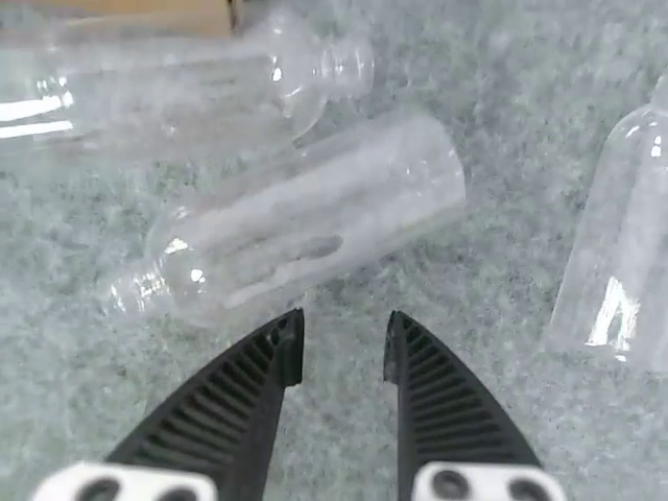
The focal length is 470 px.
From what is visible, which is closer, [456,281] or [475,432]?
[475,432]

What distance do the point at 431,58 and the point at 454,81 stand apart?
1.2 centimetres

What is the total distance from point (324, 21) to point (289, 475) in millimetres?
164

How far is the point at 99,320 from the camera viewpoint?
0.16 m

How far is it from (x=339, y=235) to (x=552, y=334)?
0.304ft

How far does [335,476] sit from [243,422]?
0.10 m

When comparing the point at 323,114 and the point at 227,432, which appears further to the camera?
the point at 323,114

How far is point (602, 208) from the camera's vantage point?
0.19 m

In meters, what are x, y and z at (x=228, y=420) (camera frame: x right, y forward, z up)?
(-0.022, 0.090, -0.032)

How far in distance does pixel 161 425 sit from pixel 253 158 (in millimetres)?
104

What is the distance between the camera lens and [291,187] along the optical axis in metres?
0.17

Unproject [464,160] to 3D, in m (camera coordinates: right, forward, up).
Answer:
(0.046, 0.178, 0.034)

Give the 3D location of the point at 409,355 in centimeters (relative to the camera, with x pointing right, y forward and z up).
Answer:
(1.6, 11.5, -2.5)

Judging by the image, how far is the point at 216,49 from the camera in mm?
165

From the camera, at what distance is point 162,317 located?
6.44 inches

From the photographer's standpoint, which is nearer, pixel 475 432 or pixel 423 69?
pixel 475 432

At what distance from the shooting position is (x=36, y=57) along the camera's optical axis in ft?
0.52

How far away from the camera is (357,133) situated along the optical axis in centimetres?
17.2

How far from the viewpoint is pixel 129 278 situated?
0.16 m

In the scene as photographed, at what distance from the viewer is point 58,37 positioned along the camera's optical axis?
0.522ft
